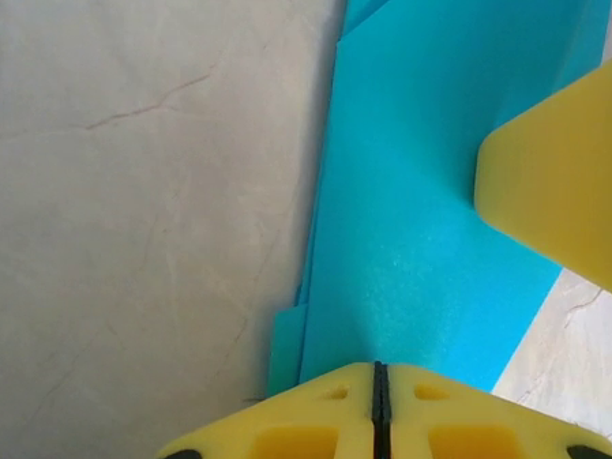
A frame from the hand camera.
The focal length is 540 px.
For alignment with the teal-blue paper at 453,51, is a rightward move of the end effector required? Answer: yes
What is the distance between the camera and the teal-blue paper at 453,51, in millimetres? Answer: In this image, the depth of the teal-blue paper at 453,51 is roughly 101 mm.
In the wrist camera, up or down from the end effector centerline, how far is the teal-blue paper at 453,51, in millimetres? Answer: In the end effector's frame, the teal-blue paper at 453,51's up/down displacement from the approach line is 51 mm up.
